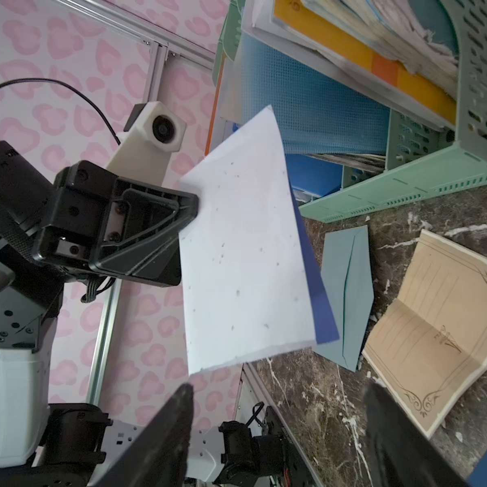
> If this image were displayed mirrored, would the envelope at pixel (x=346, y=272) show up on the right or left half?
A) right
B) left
B) left
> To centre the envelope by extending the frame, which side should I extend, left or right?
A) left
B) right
B) right
